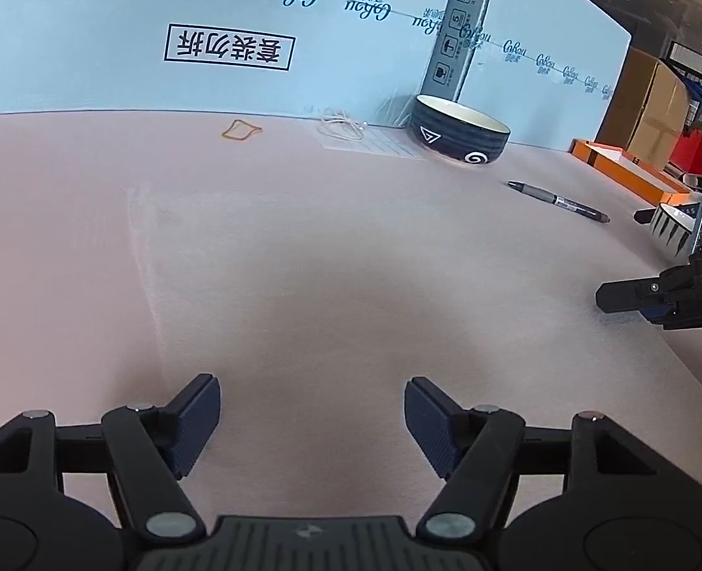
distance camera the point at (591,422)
3.6 inches
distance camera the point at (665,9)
176.0 inches
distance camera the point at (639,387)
9.6 inches
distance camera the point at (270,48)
16.7 inches
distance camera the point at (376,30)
18.2 inches
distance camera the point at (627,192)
28.3 inches
